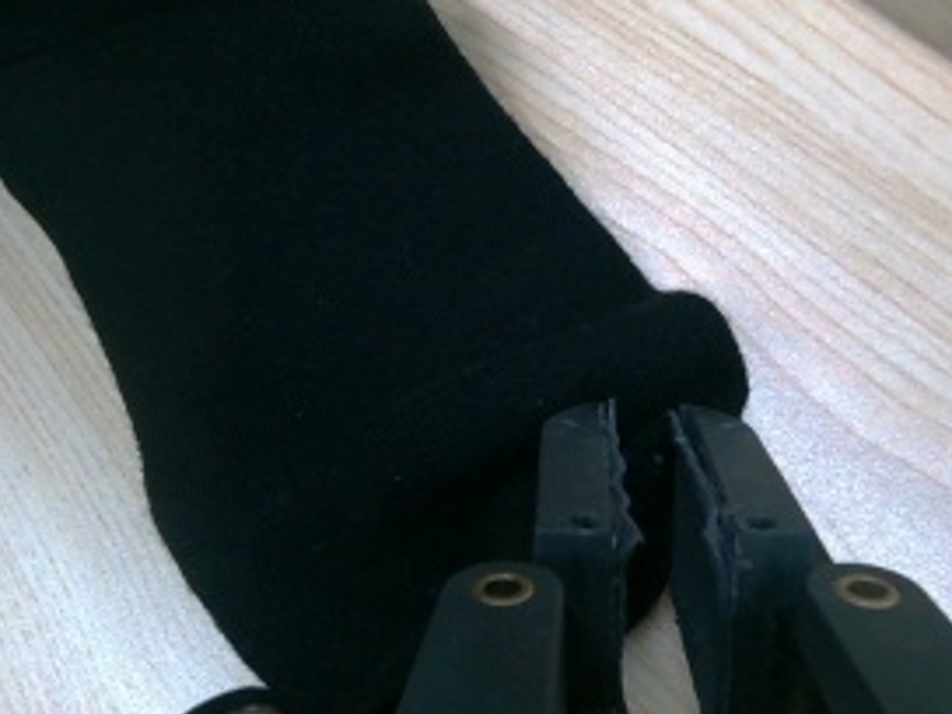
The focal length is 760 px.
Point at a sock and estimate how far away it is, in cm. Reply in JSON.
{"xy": [362, 292], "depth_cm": 11.4}
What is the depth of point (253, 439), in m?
0.102
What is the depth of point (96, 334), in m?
0.134
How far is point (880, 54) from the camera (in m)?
0.132
